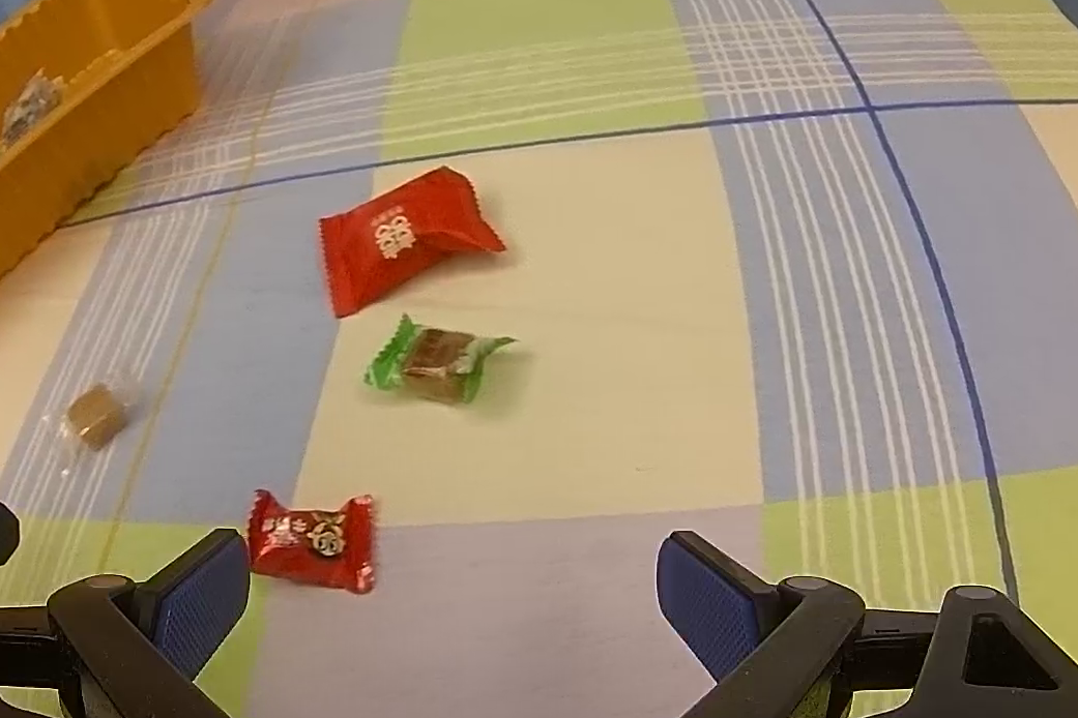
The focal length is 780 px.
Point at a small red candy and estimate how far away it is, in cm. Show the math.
Location: (395, 236)
Opposite edges: (326, 269), (478, 206)
Size in pixels = sqrt((478 - 326)**2 + (269 - 206)**2) = 165 px
True size ~ 6.3 cm
Depth = focal length * true size / size in pixels = 780 * 6.3 / 165 = 29.8 cm
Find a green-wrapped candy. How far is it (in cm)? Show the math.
Location: (435, 362)
Opposite edges: (431, 397), (445, 330)
Size in pixels = sqrt((445 - 431)**2 + (397 - 330)**2) = 68 px
True size ~ 2.2 cm
Depth = focal length * true size / size in pixels = 780 * 2.2 / 68 = 25.2 cm
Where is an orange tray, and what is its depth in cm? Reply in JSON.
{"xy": [113, 30], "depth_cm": 48.1}
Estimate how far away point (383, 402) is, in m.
0.26
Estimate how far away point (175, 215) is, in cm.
36.2
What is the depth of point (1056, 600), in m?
0.16
